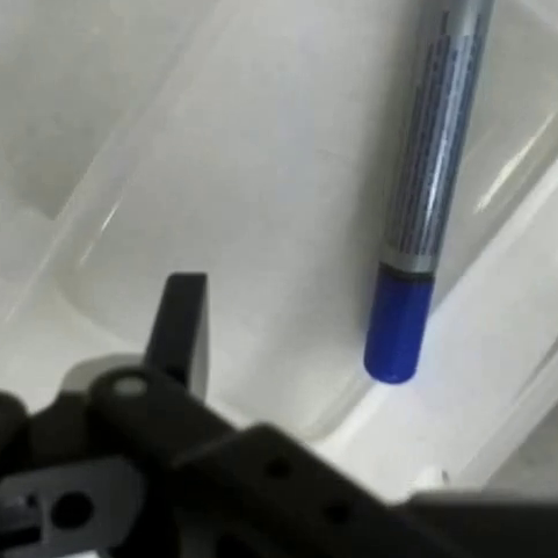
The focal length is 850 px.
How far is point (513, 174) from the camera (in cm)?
26.6
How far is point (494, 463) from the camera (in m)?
0.297
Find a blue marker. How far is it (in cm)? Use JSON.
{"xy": [427, 166], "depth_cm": 24.7}
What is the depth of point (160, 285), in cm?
27.7
